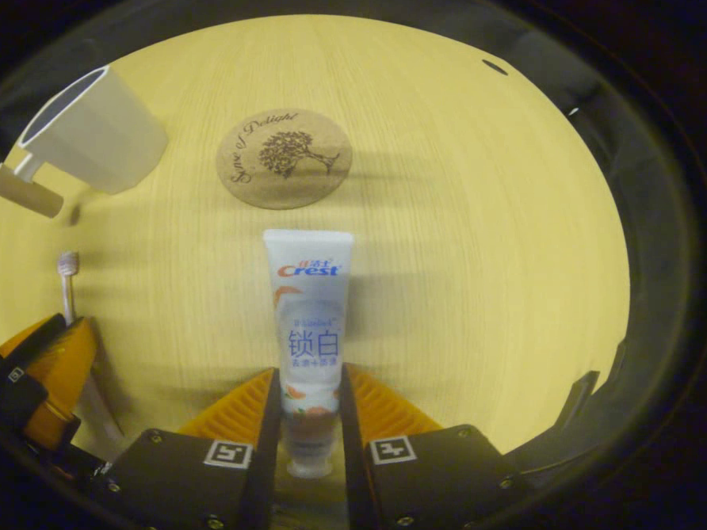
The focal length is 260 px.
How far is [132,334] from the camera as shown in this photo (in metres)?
0.117

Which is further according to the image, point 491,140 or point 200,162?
point 491,140

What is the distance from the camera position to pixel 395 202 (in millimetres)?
164

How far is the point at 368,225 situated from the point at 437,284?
0.059 metres

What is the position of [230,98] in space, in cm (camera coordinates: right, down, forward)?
(-8.7, -15.9, 15.4)

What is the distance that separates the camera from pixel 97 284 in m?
0.115

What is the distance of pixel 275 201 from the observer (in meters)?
0.143

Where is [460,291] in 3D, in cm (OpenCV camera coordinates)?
(7.2, 1.8, 16.3)

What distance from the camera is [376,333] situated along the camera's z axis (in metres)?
0.148

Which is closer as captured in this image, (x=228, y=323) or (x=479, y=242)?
(x=228, y=323)

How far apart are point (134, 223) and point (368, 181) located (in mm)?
160

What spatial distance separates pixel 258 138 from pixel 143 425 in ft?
0.817

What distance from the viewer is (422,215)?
0.547 ft

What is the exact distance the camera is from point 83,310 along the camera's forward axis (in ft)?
0.359

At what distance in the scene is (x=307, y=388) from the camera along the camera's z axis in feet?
0.350

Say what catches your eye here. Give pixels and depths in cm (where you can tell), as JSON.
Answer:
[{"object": "cup", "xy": [93, 133]}, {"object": "white toothpaste tube", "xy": [311, 314]}, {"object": "round cork coaster", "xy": [284, 158], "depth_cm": 14.7}]

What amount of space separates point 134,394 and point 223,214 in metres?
0.158
